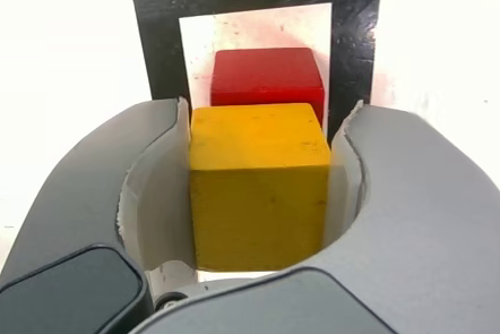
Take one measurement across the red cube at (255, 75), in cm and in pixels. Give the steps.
True span ~ 4.2 cm
Edges: (214, 69), (322, 87)
Apparent span = sqrt((322 - 214)**2 + (87 - 69)**2) = 109 px
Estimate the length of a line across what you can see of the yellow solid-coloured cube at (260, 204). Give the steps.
True span ~ 5.2 cm
Edges: (260, 105), (260, 270)
Apparent span = 270 - 105 = 165 px
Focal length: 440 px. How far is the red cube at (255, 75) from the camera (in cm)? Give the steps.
Depth = focal length * true span / apparent span = 440 * 4.2 / 109 = 17.0 cm
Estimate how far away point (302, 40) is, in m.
0.183
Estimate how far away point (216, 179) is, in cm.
11.7
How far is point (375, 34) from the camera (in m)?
0.179
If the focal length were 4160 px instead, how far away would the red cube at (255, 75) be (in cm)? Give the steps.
Depth = focal length * true span / apparent span = 4160 * 4.2 / 109 = 160.3 cm
